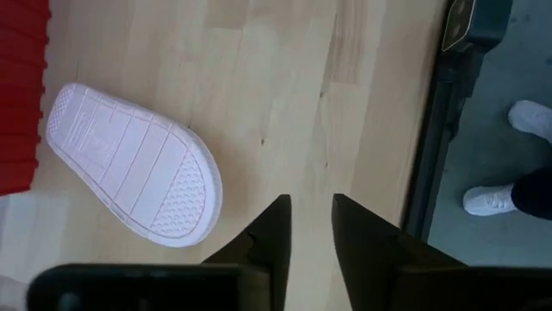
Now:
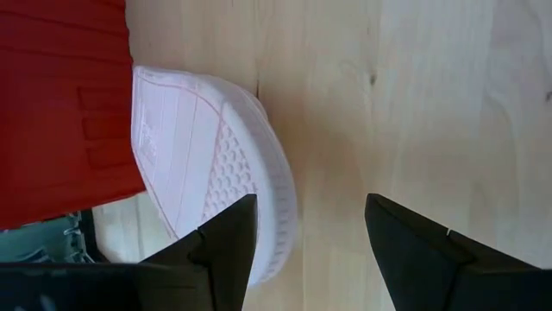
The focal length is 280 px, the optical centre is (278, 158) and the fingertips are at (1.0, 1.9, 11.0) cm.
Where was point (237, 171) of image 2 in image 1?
[194, 188]
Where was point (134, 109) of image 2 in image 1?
[66, 117]
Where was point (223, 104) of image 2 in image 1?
[191, 143]
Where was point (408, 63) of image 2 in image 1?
[280, 139]
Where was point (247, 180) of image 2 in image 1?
[200, 195]
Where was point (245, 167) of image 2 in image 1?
[199, 185]
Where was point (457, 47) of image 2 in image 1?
[299, 139]
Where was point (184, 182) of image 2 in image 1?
[143, 188]
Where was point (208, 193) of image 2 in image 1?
[166, 198]
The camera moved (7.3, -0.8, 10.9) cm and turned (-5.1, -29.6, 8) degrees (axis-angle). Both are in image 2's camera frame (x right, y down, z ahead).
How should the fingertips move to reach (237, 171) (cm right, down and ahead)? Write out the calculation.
Same point in image 1: (194, 188)
Lens distortion: small
With the camera's turn undone = (194, 188) rotated by (5.1, 29.6, -8) degrees = (345, 163)
Disparity in x = 345 − 237 = 108 px
Pixels from centre = 345 − 278 = 67 px
Depth = (focal length × move right − pixels from centre × move ahead) / disparity = (280 × 7.3 − 67 × 10.9) / 108 = (2044 − 730.3) / 108 = 1313.7 / 108 = 12.2 cm
Right of the camera = (x − centre x) × depth / focal length = (237 − 278) × 12.2 / 280 = -1.8 cm
Down from the camera = (y − centre y) × depth / focal length = (171 − 158) × 12.2 / 280 = 0.6 cm
Offset = (right, down, depth) − fingertips = (-1.8, 0.6, 12.2) − (1.0, 1.9, 11.0) = (-2.8, -1.3, 1.2) cm
Is that point where the fingertips would close? no
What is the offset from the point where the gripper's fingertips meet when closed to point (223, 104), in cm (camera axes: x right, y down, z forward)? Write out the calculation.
Same point in image 1: (191, 143)
Lens distortion: small
With the camera's turn undone = (191, 143) rotated by (5.1, 29.6, -8) degrees = (336, 120)
Disparity in x = 336 − 223 = 113 px
Pixels from centre = 336 − 278 = 58 px
Depth = (focal length × move right − pixels from centre × move ahead) / disparity = (280 × 7.3 − 58 × 10.9) / 113 = (2044 − 632.2) / 113 = 1411.8 / 113 = 12.5 cm
Right of the camera = (x − centre x) × depth / focal length = (223 − 278) × 12.5 / 280 = -2.5 cm
Down from the camera = (y − centre y) × depth / focal length = (104 − 158) × 12.5 / 280 = -2.4 cm
Offset = (right, down, depth) − fingertips = (-2.5, -2.4, 12.5) − (1.0, 1.9, 11.0) = (-3.5, -4.3, 1.5) cm
Is that point where the fingertips would close? no
